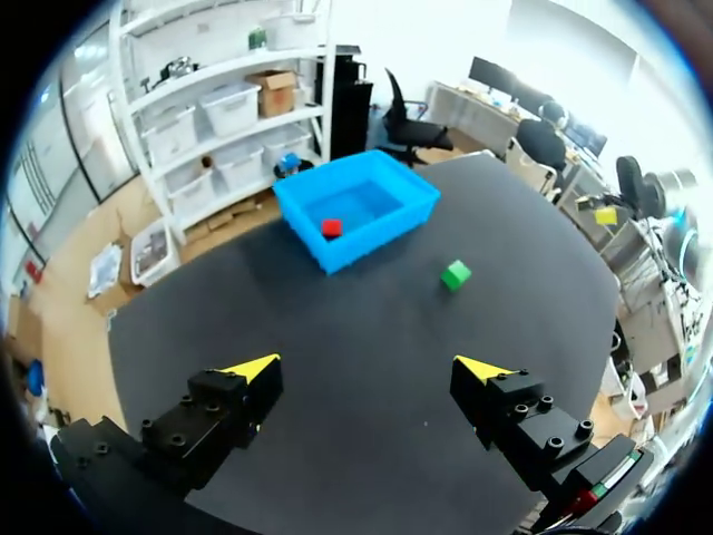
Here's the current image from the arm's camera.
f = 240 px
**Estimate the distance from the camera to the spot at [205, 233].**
1232 mm

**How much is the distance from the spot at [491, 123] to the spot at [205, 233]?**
3077 mm

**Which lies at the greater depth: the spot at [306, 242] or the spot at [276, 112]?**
the spot at [276, 112]

